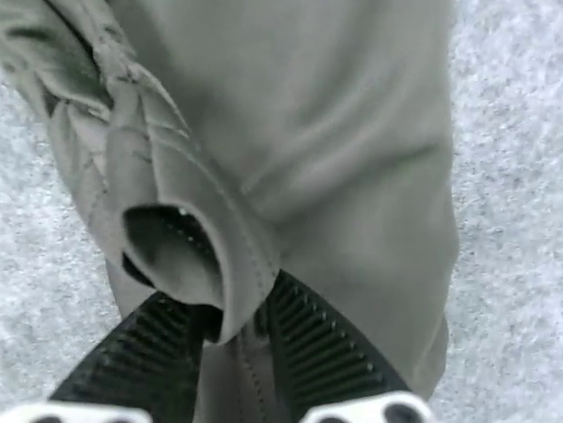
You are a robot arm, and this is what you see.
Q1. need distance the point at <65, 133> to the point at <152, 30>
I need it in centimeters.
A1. About 3.7 centimeters apart.

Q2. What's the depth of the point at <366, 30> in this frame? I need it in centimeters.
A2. Roughly 12.7 centimeters from the viewpoint.

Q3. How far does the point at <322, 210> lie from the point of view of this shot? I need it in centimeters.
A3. 14.4 centimeters or so.

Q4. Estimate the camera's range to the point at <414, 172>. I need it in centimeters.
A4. That's 14.4 centimeters.

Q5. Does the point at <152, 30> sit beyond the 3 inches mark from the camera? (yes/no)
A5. Yes

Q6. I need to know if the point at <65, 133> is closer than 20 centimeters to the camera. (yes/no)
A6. Yes

